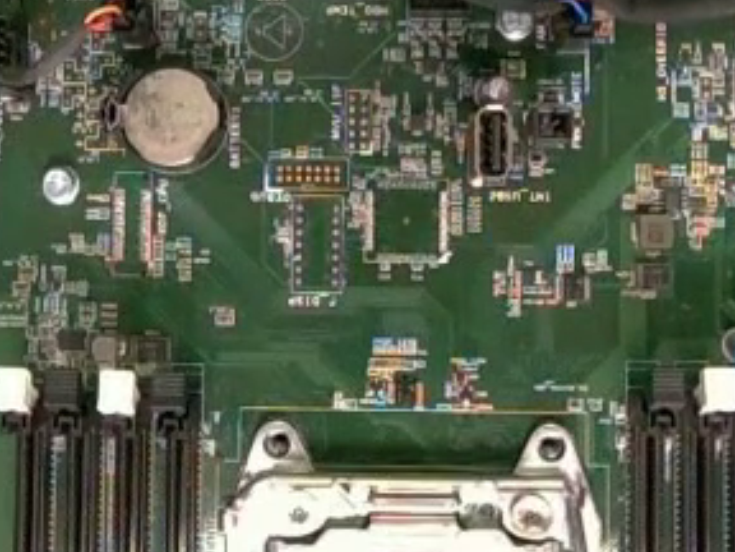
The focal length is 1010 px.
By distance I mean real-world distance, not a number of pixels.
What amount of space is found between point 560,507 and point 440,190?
0.068m

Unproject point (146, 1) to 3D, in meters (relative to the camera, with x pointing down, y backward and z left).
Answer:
(-0.056, -0.200, 0.045)

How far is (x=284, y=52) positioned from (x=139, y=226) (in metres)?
0.047

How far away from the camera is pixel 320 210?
8.27 inches

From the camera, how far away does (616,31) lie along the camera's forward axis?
0.208 meters

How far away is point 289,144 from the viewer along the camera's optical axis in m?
0.210

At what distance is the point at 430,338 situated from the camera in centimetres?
21.1

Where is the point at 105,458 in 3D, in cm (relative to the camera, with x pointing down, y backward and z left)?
(3.7, -21.0, 5.3)

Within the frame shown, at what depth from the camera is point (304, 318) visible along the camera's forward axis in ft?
0.692

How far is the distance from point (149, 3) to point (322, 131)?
0.145ft

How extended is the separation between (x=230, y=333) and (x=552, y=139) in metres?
0.077

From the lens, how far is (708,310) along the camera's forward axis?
0.209m

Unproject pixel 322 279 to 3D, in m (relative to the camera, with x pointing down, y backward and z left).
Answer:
(0.000, -0.211, 0.009)

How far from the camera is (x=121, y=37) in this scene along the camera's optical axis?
209 mm

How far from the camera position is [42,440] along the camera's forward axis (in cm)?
20.7

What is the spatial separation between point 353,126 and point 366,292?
3.5 cm

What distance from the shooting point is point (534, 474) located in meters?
0.208

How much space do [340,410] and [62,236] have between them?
68mm
